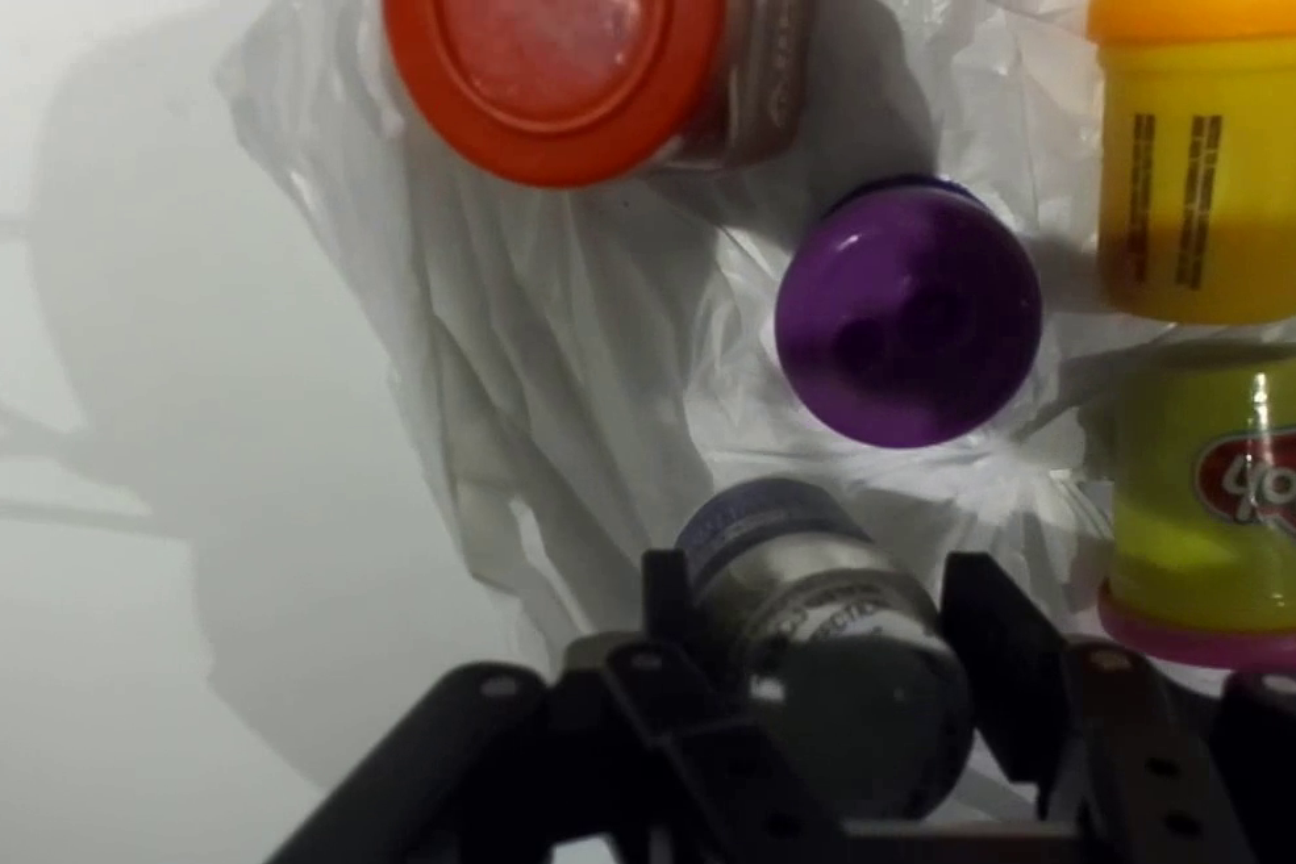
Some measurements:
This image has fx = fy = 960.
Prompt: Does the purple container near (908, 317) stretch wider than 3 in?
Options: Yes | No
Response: No

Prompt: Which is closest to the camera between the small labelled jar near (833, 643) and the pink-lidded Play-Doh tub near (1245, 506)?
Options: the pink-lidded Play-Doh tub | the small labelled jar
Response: the small labelled jar

